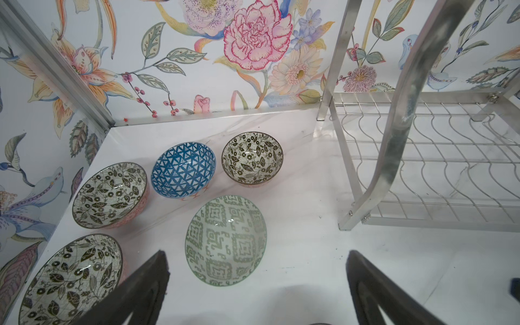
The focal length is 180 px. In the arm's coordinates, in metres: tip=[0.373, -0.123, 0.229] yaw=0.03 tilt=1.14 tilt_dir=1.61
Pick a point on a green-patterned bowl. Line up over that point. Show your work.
Green-patterned bowl: at (227, 240)
Going straight down, the gripper lands at: (261, 295)
Gap right in the image ≈ -0.056 m
Gap up in the image ≈ 0.071 m
Image right, in the arm's axes = (cos(yaw), sin(yaw)) = (cos(0.03), sin(0.03)) = (1.000, 0.030)
Image up, in the arm's axes = (-sin(yaw), cos(yaw)) = (-0.030, 1.000)
Move = gap right × image right + gap up × image up = -0.056 × (1.000, 0.030) + 0.071 × (-0.030, 1.000) = (-0.058, 0.069) m
Goal = tip + move = (0.373, -0.123) + (-0.058, 0.069) = (0.315, -0.054) m
Length of the move = √((-0.058)² + 0.069²) = 0.090 m
Lined up before the move (within 0.02 m)? 0.090 ≥ 0.02, so no
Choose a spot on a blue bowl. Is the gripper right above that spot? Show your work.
Blue bowl: at (183, 170)
Going straight down, the gripper lands at: (261, 295)
Gap right in the image ≈ -0.157 m
Gap up in the image ≈ 0.201 m
Image right, in the arm's axes = (cos(yaw), sin(yaw)) = (cos(0.03), sin(0.03)) = (1.000, 0.030)
Image up, in the arm's axes = (-sin(yaw), cos(yaw)) = (-0.030, 1.000)
Move = gap right × image right + gap up × image up = -0.157 × (1.000, 0.030) + 0.201 × (-0.030, 1.000) = (-0.163, 0.196) m
Goal = tip + move = (0.373, -0.123) + (-0.163, 0.196) = (0.210, 0.073) m
Length of the move = √((-0.163)² + 0.196²) = 0.255 m
Lined up (within 0.02 m)? 0.255 ≥ 0.02, so no
